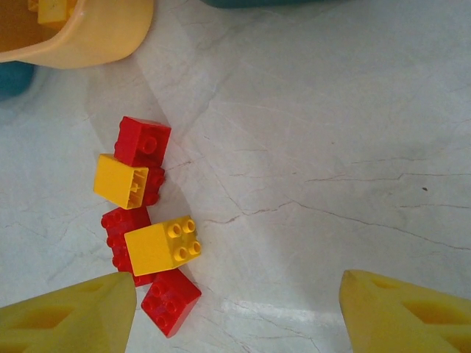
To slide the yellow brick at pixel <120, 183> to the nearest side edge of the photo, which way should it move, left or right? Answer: left
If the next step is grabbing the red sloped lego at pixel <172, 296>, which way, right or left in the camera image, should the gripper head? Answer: left
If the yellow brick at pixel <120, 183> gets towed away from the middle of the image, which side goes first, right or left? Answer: left
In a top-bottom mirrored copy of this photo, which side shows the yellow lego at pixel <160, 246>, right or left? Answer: left
